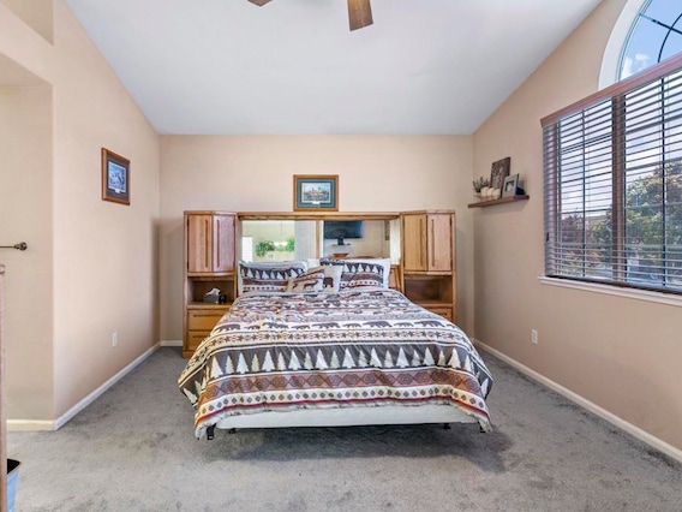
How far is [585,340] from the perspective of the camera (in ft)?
9.21

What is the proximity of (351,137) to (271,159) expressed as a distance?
3.21 feet

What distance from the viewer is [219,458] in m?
2.11

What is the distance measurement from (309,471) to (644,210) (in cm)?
258

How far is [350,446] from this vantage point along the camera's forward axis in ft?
7.33

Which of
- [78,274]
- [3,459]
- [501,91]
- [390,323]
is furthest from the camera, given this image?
[501,91]

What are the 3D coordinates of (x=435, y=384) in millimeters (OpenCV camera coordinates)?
(538, 732, 2162)

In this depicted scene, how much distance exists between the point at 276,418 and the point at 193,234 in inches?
98.4

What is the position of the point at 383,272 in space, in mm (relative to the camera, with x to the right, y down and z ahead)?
(456, 174, 4049)

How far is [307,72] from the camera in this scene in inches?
134

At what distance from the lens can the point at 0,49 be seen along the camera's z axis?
2.05m

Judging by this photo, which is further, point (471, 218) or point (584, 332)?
point (471, 218)

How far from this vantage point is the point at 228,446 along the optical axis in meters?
2.23

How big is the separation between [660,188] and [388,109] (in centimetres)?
250

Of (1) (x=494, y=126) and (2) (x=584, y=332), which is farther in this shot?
(1) (x=494, y=126)

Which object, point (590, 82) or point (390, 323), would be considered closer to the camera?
point (390, 323)

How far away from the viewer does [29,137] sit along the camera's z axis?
7.99ft

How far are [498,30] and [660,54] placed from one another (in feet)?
3.51

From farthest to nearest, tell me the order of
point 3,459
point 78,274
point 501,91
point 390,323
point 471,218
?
point 471,218, point 501,91, point 78,274, point 390,323, point 3,459

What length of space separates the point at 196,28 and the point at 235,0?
450 mm

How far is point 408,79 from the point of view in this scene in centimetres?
354

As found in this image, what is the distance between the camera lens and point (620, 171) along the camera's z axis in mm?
2600

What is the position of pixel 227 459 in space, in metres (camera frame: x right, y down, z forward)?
(-0.64, 1.14, 2.10)
